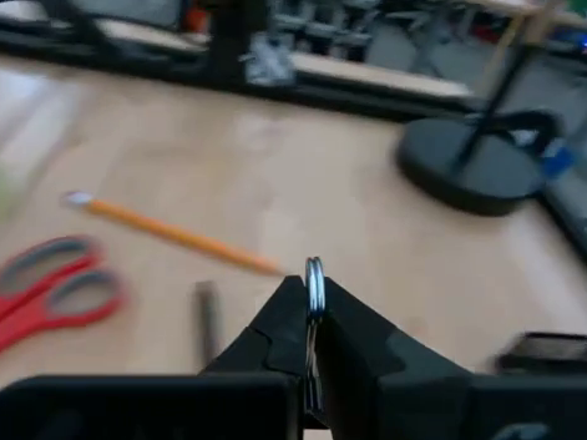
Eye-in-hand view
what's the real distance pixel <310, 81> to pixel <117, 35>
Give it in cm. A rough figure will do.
27 cm.
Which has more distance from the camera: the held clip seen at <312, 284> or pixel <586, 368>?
Pixel <586, 368>.
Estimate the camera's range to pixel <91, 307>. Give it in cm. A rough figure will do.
25 cm.
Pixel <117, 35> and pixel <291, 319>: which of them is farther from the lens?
Pixel <117, 35>.
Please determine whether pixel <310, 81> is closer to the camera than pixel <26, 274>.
No.
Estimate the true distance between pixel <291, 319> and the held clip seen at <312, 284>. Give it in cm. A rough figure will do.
2 cm.
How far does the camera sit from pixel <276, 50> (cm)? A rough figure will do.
51 cm.
